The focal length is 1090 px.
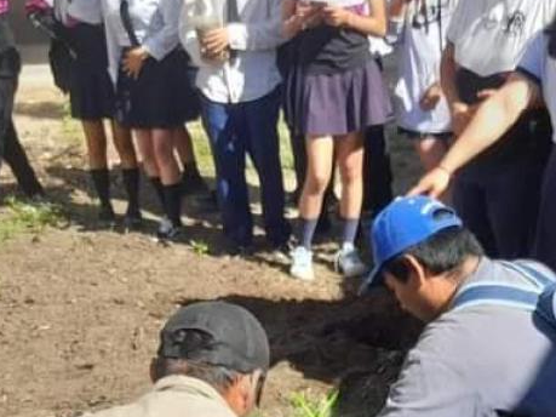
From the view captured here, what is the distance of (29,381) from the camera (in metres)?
4.41

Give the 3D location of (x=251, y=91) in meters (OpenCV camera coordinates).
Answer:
(-0.13, -0.56, 5.24)

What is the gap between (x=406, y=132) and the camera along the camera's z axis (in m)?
4.96

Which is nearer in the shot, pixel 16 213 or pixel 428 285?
pixel 428 285

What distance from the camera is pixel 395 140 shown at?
7.63 meters

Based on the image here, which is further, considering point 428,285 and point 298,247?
point 298,247

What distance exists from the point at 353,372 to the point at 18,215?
309 centimetres

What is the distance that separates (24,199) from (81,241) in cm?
97

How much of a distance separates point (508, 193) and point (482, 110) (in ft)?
1.46

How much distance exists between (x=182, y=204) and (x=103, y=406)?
8.59ft

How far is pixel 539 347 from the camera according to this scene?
84.8 inches

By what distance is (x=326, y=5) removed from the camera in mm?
4877

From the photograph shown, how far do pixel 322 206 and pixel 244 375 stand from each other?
12.0 feet

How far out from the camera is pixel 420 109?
4.78m

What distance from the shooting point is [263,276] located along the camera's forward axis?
5.35 m

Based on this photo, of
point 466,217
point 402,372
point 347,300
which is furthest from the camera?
point 347,300

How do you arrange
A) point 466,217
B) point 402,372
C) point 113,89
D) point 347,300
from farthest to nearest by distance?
point 113,89
point 347,300
point 466,217
point 402,372

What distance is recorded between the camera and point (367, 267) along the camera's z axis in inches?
207

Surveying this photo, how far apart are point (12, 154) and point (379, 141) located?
2459mm

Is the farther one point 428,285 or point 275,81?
point 275,81

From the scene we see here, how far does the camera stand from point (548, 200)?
3287 mm

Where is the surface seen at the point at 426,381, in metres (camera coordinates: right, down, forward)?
(0.30, 0.34, 2.16)

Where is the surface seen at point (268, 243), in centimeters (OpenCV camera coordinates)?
(-5, 18, 575)
